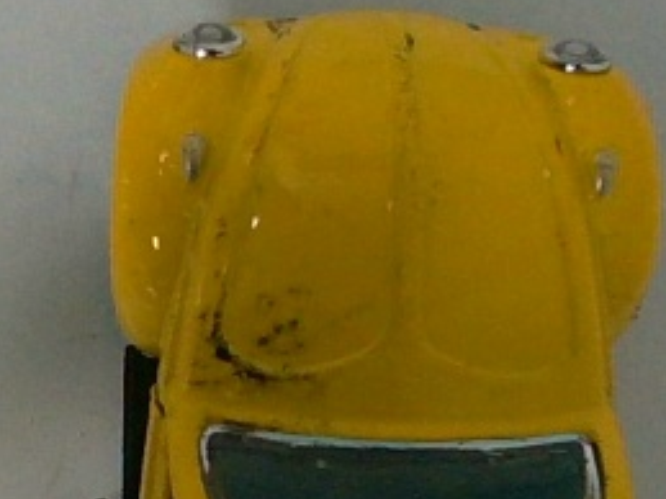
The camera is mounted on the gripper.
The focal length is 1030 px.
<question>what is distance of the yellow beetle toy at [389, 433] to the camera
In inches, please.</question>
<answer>3.1 inches.</answer>
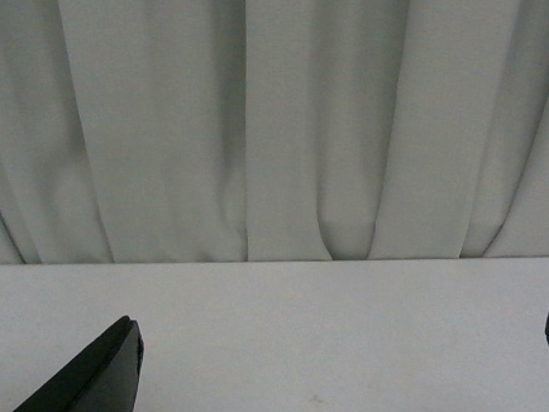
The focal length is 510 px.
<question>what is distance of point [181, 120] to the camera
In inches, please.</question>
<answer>17.2 inches.</answer>
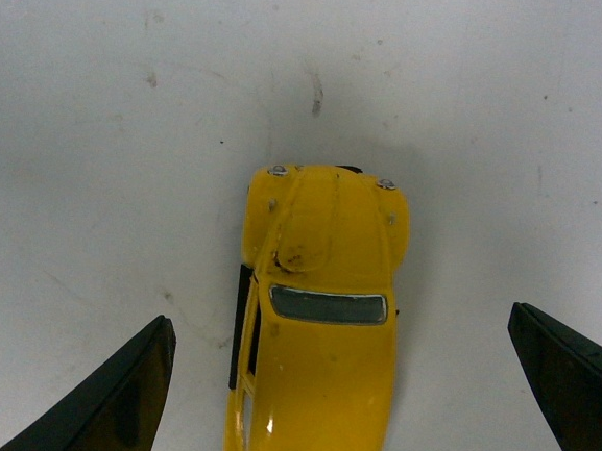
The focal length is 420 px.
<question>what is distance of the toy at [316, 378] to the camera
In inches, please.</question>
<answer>3.7 inches.</answer>
